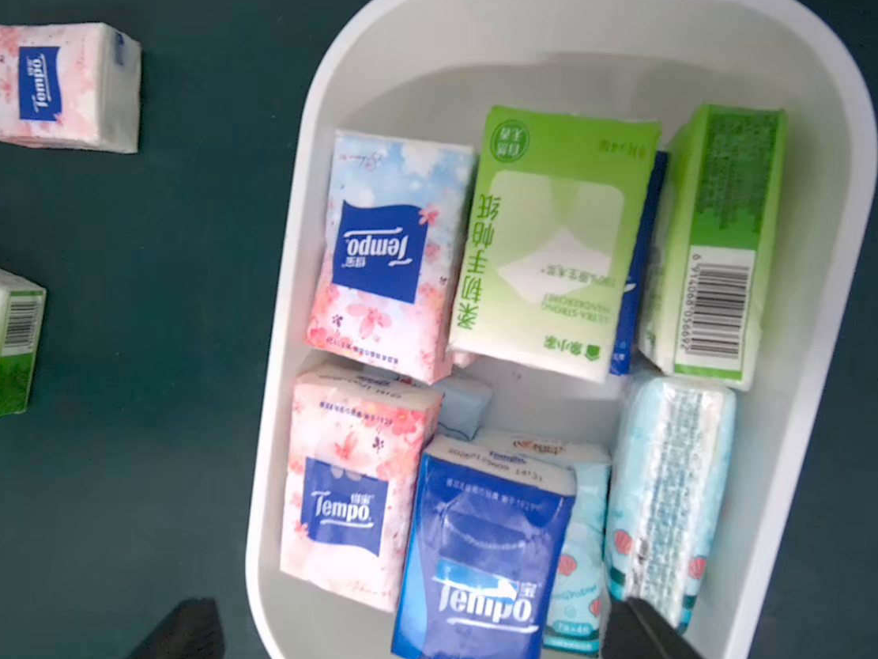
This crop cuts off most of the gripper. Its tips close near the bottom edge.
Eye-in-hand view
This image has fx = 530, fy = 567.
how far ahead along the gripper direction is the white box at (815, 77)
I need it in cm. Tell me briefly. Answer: 9.4 centimetres forward.
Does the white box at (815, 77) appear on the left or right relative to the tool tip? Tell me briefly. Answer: Right, as far as I can tell.
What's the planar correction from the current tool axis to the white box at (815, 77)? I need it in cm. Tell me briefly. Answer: The gripper should go 10.6 centimetres right and 8.2 centimetres up.
